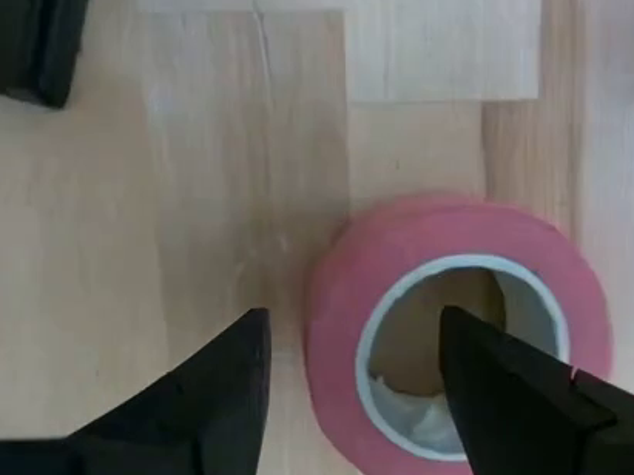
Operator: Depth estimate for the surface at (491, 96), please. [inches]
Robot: Roughly 4.5 inches
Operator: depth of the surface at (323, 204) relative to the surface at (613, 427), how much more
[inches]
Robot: Roughly 2.2 inches
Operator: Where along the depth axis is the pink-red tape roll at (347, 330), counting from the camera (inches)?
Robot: Roughly 4.0 inches
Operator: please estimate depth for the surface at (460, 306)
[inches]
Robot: Roughly 4.8 inches
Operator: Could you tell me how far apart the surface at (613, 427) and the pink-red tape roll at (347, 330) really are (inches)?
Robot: Roughly 2.0 inches
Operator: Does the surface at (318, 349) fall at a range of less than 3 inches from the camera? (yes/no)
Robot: No
